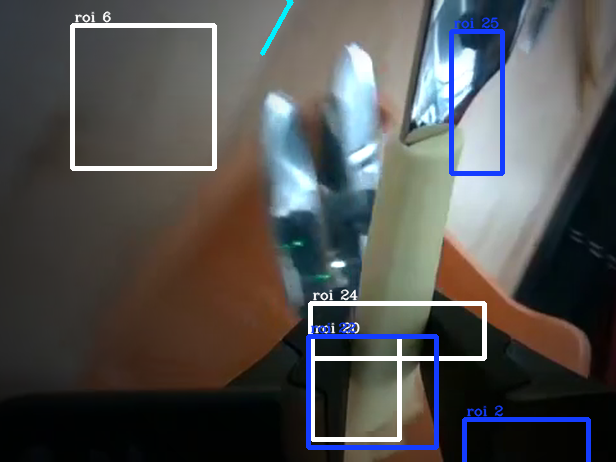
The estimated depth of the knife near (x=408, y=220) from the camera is 7 centimeters.
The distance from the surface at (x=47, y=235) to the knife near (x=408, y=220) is 13 centimeters.
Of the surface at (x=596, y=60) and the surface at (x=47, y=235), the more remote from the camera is the surface at (x=596, y=60).
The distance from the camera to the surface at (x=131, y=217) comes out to 16 centimeters.
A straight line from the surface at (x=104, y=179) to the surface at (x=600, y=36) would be 33 centimeters long.
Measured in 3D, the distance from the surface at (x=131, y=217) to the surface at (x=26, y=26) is 7 centimeters.
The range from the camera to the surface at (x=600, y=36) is 28 centimeters.
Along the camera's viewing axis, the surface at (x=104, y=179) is 16 centimeters out.
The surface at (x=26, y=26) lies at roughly 14 centimeters from the camera.
